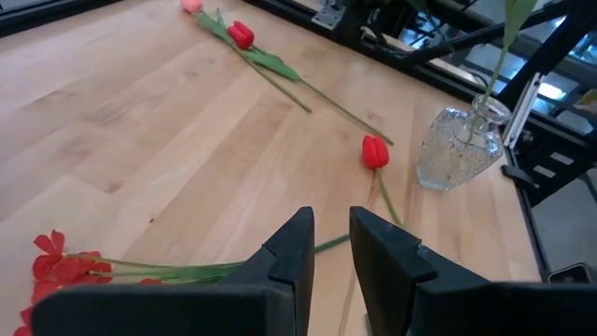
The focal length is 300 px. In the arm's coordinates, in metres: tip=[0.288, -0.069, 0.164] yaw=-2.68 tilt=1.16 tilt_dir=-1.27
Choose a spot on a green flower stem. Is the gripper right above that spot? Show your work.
Green flower stem: pixel (351, 116)
Where the gripper would land: below the image
Gap right in the image ≈ 0.129 m
Gap up in the image ≈ 0.335 m
Image right, in the arm's axes = (cos(yaw), sin(yaw)) = (cos(-2.68), sin(-2.68)) = (-0.895, -0.445)
Image up, in the arm's axes = (-sin(yaw), cos(yaw)) = (0.445, -0.895)
Move = gap right × image right + gap up × image up = 0.129 × (-0.895, -0.445) + 0.335 × (0.445, -0.895) = (0.034, -0.357) m
Goal = tip + move = (0.288, -0.069) + (0.034, -0.357) = (0.322, -0.426) m
Distance to move = √(0.034² + (-0.357)²) = 0.359 m
Lined up (within 0.02 m)? 0.359 ≥ 0.02, so no
